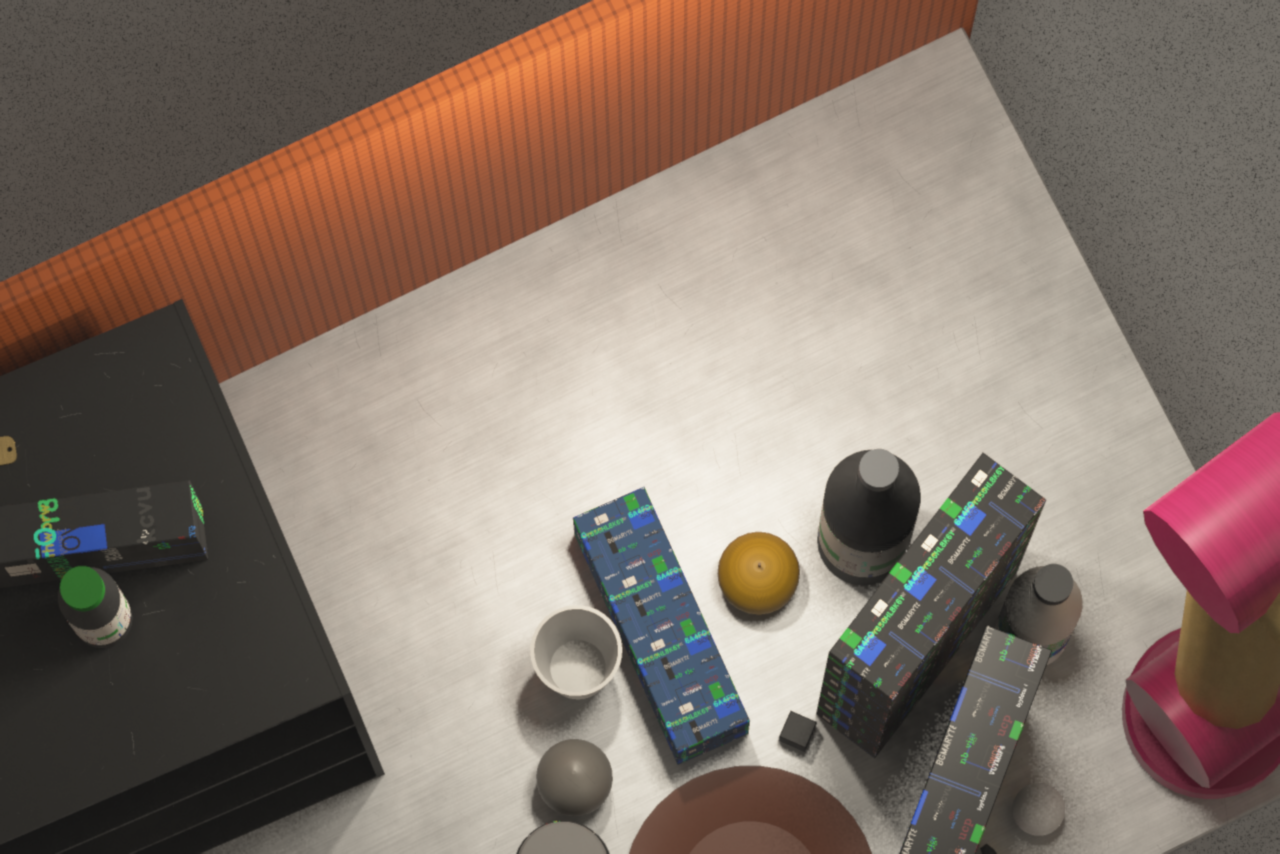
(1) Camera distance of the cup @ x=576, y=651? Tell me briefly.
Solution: Roughly 398 cm.
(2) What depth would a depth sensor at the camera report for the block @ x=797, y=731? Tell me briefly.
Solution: About 394 cm.
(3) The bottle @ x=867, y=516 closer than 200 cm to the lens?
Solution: Nope
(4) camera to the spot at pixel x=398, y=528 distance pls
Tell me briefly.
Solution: 400 cm from the camera.
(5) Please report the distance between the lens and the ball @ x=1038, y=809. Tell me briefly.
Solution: 391 cm from the camera.
